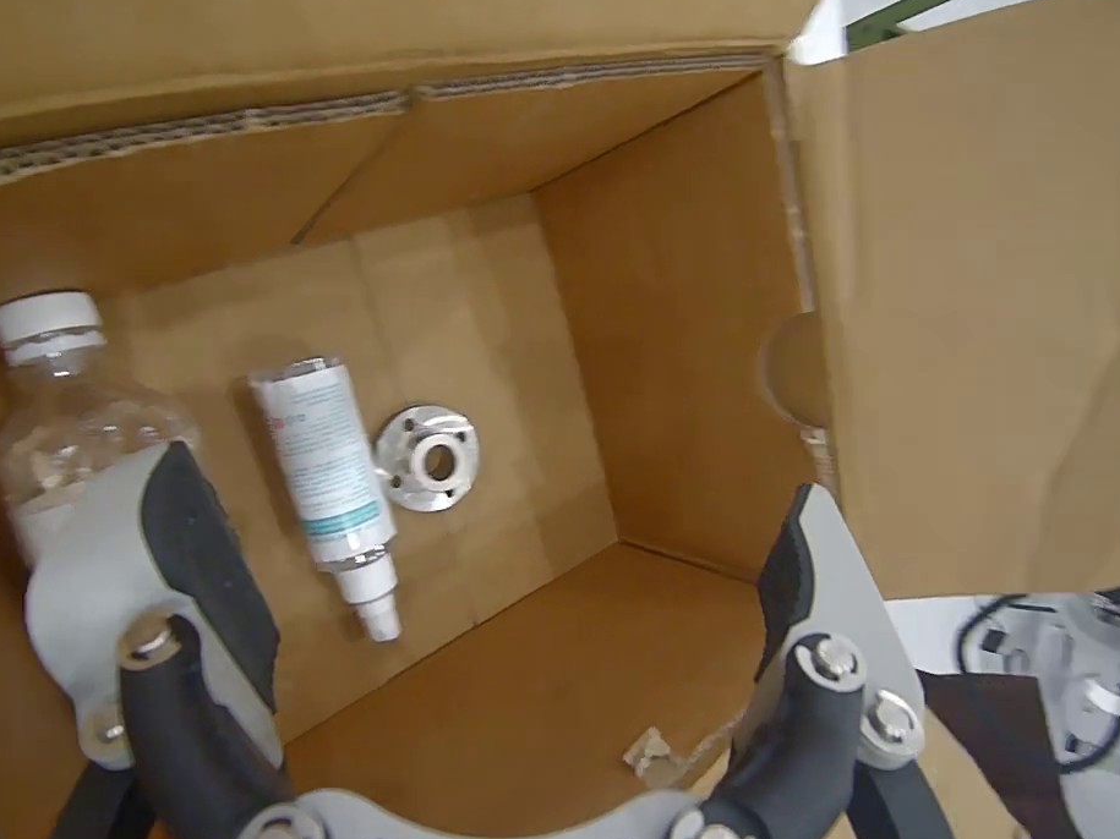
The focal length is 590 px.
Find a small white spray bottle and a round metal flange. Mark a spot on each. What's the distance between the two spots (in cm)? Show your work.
Small white spray bottle: at (328, 475), depth ≈ 25.6 cm
Round metal flange: at (430, 460), depth ≈ 31.3 cm
Gap in the image plane ≈ 3.8 cm
Depth gap = 31.3 − 25.6 = 5.7 cm
Straight-line distance = √(gap in the image plane² + depth gap²) = √(3.8² + 5.7²) = 6.9 cm
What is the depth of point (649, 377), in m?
0.319
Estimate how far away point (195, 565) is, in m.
0.094
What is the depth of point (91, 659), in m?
0.081
